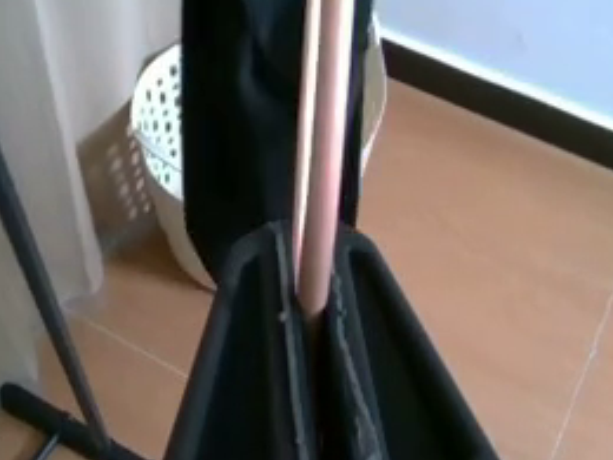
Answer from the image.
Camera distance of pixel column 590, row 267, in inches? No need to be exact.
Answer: 58in
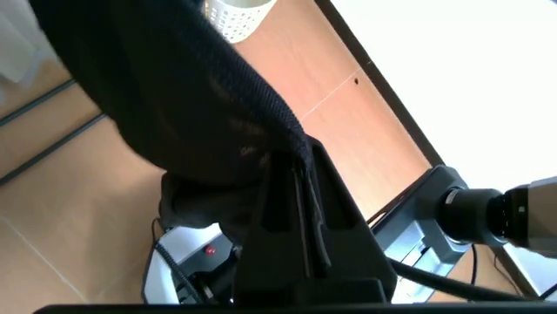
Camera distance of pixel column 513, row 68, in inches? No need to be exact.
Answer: 43in
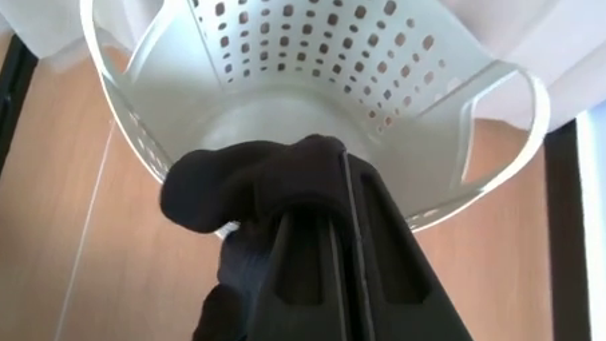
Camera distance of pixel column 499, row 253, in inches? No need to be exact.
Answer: 31in
